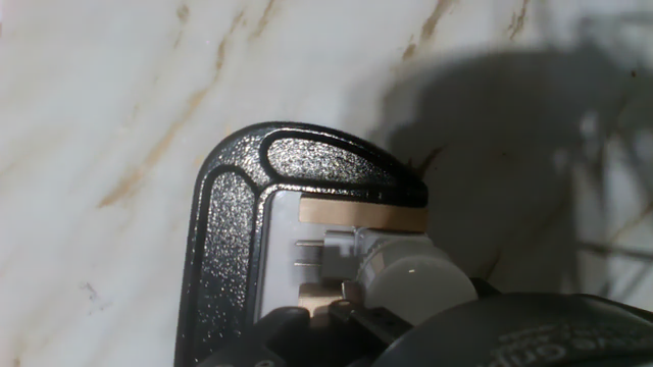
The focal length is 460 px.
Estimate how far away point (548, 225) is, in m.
0.300
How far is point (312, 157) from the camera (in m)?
0.277
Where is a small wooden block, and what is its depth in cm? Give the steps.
Position in the image: (320, 210)
Endpoints: (299, 209), (427, 221)
Span in the image = √((427 − 299)² + (221 − 209)²) = 129 px
Physical span ≈ 7.6 cm
Depth = focal length × physical span ÷ span in the image = 460 × 7.6 ÷ 129 = 27.1 cm
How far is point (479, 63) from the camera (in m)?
0.295
